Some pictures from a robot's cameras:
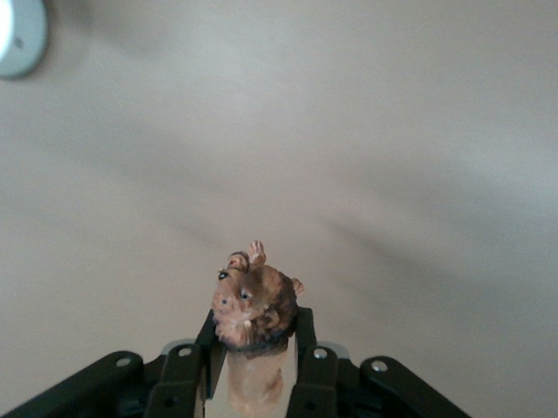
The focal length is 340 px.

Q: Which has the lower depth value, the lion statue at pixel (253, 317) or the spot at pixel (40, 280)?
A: Looks like the lion statue at pixel (253, 317).
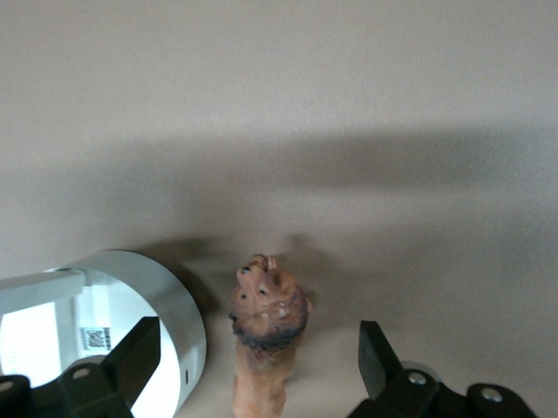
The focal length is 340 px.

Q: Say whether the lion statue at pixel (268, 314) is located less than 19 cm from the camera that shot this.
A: Yes
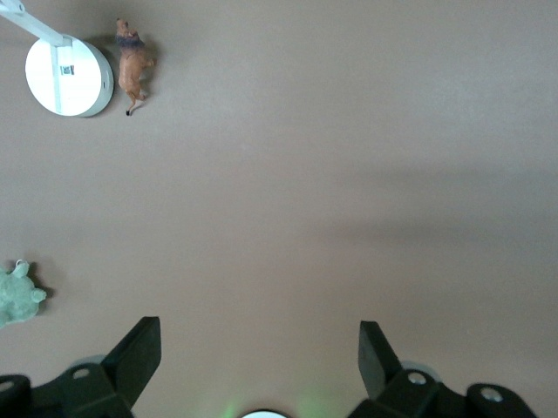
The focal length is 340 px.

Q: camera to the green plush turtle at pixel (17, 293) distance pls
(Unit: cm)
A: 59.6 cm from the camera.
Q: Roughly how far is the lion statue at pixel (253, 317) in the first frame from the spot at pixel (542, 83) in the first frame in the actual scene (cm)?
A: Estimated: 31.0 cm.
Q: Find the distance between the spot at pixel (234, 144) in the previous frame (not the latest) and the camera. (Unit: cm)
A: About 19.6 cm from the camera.
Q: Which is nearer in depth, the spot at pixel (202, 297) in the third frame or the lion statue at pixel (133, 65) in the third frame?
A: Pretty sure it's the lion statue at pixel (133, 65) in the third frame.
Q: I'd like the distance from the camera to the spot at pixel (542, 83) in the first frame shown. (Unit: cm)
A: Around 27.7 cm.
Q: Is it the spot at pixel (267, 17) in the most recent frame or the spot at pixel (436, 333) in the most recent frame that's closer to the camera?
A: Closer: the spot at pixel (267, 17) in the most recent frame
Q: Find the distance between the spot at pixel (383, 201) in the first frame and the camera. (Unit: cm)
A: The camera is 32.3 cm from the spot at pixel (383, 201) in the first frame.
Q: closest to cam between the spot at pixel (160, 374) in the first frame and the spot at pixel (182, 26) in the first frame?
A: Pretty sure it's the spot at pixel (160, 374) in the first frame.
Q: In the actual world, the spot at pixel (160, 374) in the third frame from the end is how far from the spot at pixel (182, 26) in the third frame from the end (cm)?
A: About 31.2 cm, straight-line.
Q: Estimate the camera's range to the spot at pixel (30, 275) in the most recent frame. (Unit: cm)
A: Close to 62.7 cm.
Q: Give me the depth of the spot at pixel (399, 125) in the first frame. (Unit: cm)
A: Depth: 30.4 cm.
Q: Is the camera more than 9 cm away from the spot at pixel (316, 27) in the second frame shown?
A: Yes
